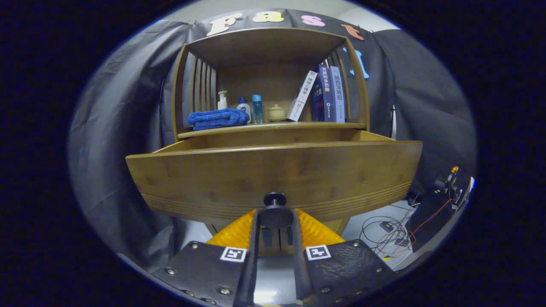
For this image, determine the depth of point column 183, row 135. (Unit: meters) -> Depth: 0.33 m.
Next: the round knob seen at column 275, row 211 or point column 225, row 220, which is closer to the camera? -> It looks like the round knob seen at column 275, row 211 is nearer.
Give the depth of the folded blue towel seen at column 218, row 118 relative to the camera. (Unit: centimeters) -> Depth: 36 cm.
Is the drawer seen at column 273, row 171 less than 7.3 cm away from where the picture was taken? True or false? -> False
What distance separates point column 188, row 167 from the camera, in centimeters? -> Close to 14 cm.
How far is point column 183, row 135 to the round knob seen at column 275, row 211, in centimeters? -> Around 36 cm.
